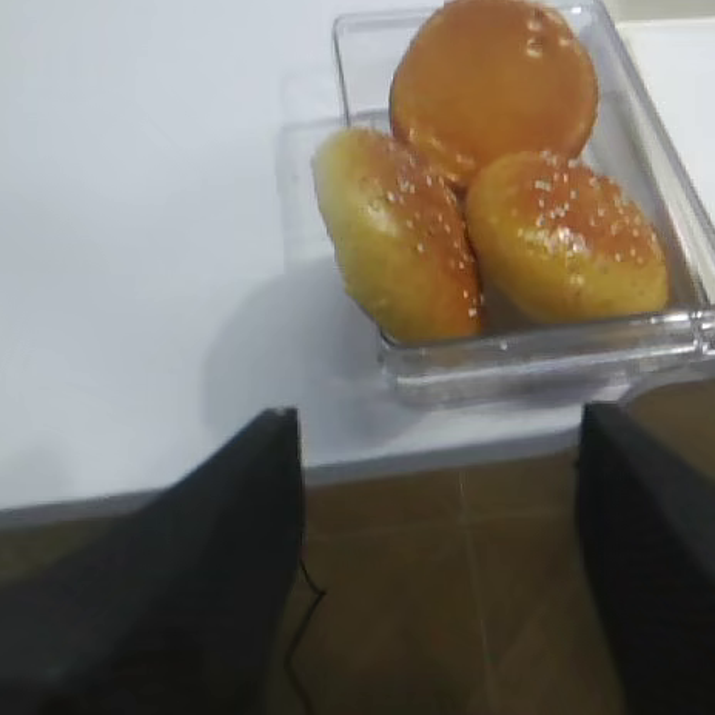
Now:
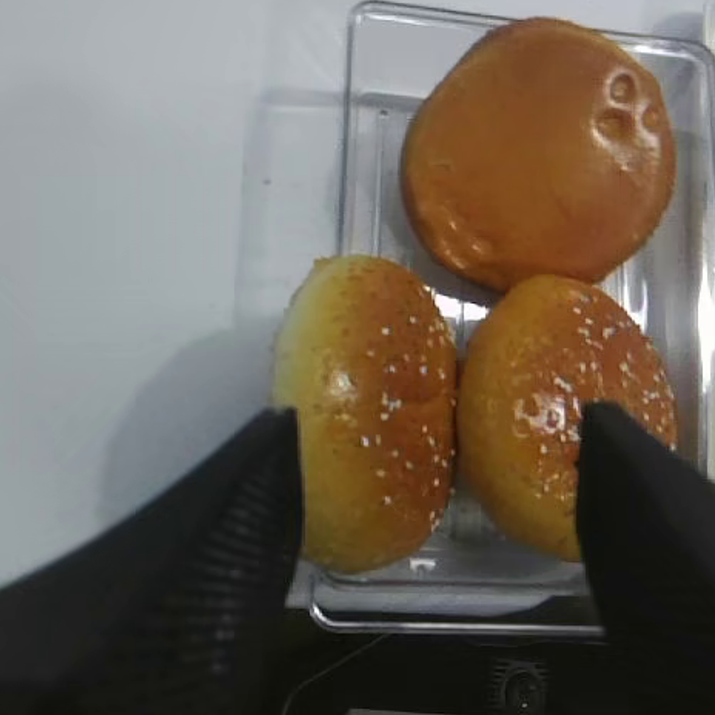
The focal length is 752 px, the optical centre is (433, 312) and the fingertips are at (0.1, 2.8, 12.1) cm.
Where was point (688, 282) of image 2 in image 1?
[641, 169]
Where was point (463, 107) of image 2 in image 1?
[426, 59]
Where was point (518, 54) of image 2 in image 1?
[457, 9]
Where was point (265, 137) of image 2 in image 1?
[289, 152]
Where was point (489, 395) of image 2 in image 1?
[487, 204]
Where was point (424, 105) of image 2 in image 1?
[398, 69]
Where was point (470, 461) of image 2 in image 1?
[486, 254]
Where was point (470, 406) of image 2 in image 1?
[476, 217]
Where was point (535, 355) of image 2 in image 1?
[516, 173]
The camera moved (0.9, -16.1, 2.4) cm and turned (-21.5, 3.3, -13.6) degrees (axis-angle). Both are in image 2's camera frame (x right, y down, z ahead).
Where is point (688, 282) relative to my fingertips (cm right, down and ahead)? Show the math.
In image 1: (641, 169)
Lens distortion: small
Without the rotation = (641, 169) rotated by (21.5, -3.3, 13.6) degrees = (689, -95)
Shift in y = -95 − 282 = -377 px
Pixels from centre = -95 − 312 = -407 px
Depth = (focal length × move down − pixels from centre × move ahead) / shift = (752 × (-16.1) − (-407) × 2.4) / (-377) = (-12107.2 − (-976.8)) / (-377) = -11130.4 / (-377) = 29.5 cm
Right of the camera = (x − centre x) × depth / focal length = (688 − 433) × 29.5 / 752 = 10.0 cm
Down from the camera = (y − centre y) × depth / focal length = (282 − 312) × 29.5 / 752 = -1.2 cm
From the fingertips = (right, down, depth) − fingertips = (10.0, -1.2, 29.5) − (0.1, 2.8, 12.1) = (9.9, -4.0, 17.4) cm
Is that point where the fingertips would close? no
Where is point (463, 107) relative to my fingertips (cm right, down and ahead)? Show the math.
In image 1: (426, 59)
Lens distortion: small
Without the rotation = (426, 59) rotated by (21.5, -3.3, 13.6) degrees = (489, -316)
Shift in y = -316 − 107 = -423 px
Pixels from centre = -316 − 312 = -628 px
Depth = (focal length × move down − pixels from centre × move ahead) / shift = (752 × (-16.1) − (-628) × 2.4) / (-423) = (-12107.2 − (-1507.2)) / (-423) = -10600 / (-423) = 25.1 cm
Right of the camera = (x − centre x) × depth / focal length = (463 − 433) × 25.1 / 752 = 1.0 cm
Down from the camera = (y − centre y) × depth / focal length = (107 − 312) × 25.1 / 752 = -6.8 cm
From the fingertips = (right, down, depth) − fingertips = (1.0, -6.8, 25.1) − (0.1, 2.8, 12.1) = (0.9, -9.6, 13.0) cm
Is that point where the fingertips would close? no
